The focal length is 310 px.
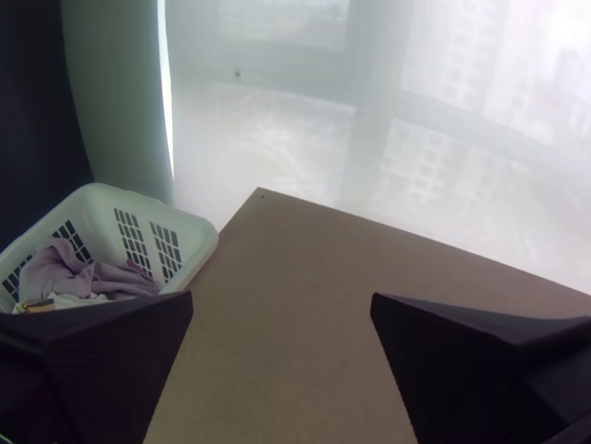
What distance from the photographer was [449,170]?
23.82 inches

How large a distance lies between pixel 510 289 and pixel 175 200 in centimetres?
100.2

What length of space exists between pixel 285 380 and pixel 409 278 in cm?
25.9

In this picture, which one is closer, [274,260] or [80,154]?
[274,260]

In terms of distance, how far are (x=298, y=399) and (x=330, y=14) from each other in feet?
2.117

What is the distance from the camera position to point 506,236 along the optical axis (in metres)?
0.627

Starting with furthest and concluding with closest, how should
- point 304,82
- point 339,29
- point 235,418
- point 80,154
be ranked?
point 80,154 → point 304,82 → point 339,29 → point 235,418

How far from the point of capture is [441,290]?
1.485ft

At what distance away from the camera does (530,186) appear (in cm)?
54.1

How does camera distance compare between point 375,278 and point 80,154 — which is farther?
point 80,154

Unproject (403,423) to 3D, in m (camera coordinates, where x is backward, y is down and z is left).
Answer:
(-0.290, 0.238, -0.132)

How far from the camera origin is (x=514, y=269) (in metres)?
0.499

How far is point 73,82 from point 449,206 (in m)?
1.341

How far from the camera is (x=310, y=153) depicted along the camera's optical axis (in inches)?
27.94

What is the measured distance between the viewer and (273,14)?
53.5cm

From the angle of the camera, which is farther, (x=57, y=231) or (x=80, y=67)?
(x=80, y=67)

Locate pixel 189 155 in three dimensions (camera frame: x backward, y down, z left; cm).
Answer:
(-85.5, -19.8, 31.2)

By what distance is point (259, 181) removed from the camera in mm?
810

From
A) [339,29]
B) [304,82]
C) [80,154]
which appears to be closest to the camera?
[339,29]

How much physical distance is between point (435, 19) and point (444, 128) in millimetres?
227

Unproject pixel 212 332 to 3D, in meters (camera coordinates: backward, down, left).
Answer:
(-0.367, 0.144, 0.106)

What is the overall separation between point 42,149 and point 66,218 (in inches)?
23.54

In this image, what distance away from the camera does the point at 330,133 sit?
66.1 cm
